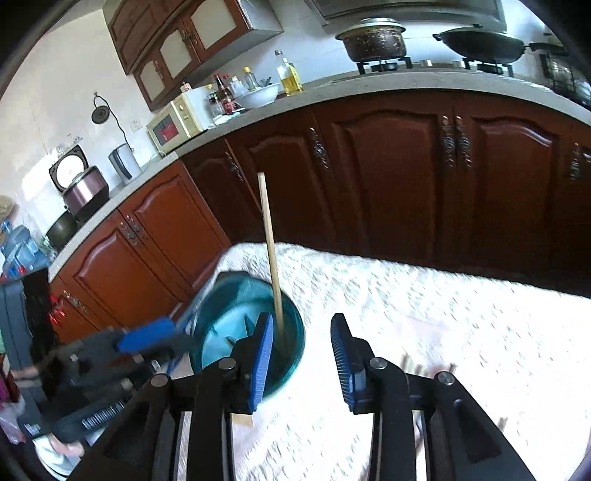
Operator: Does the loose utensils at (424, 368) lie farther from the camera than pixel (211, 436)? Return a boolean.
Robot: True
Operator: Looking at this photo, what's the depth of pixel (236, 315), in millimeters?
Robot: Depth: 242 millimeters.
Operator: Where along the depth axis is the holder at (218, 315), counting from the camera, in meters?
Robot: Roughly 0.233 meters from the viewpoint.
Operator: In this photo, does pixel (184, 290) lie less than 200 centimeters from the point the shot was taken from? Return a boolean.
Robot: True
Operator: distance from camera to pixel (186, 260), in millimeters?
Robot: It's roughly 1149 millimeters from the lens.
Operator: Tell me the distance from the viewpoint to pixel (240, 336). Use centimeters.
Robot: It's roughly 24.3 centimeters from the lens.
